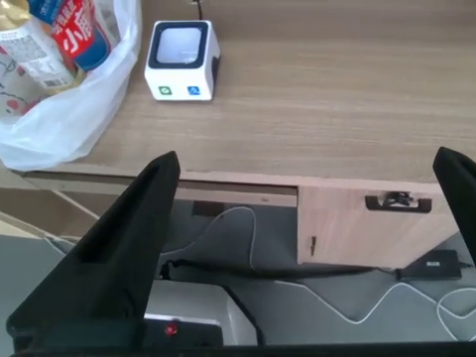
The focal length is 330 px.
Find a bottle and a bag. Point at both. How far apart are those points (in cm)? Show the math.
Bottle: at (6, 20), depth ≈ 41.5 cm
Bag: at (41, 130), depth ≈ 42.4 cm
Gap across the image ≈ 14.6 cm
Depth gap = 42.4 - 41.5 = 0.9 cm
Distance = √(gap across the image² + depth gap²) = √(14.6² + 0.9²) = 14.6 cm
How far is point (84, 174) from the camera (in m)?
0.551
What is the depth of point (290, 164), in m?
0.464
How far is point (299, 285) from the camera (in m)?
1.093
